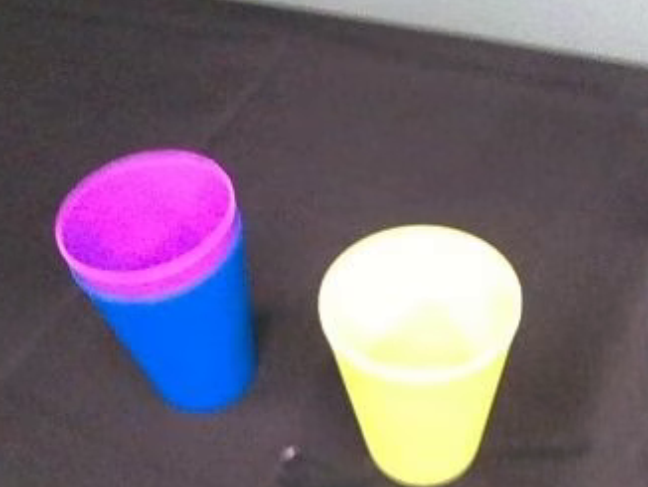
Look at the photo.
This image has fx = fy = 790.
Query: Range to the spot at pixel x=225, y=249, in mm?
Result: It's roughly 272 mm from the lens.
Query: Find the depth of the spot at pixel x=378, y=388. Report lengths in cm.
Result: The camera is 24.0 cm from the spot at pixel x=378, y=388.
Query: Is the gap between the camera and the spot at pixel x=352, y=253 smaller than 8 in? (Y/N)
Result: N.
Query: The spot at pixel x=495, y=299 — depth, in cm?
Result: Estimated at 25.5 cm.
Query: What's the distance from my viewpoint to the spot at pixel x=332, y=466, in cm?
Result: The spot at pixel x=332, y=466 sits about 30.1 cm away.
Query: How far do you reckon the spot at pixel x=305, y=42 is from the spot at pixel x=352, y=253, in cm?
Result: Just about 29.6 cm.
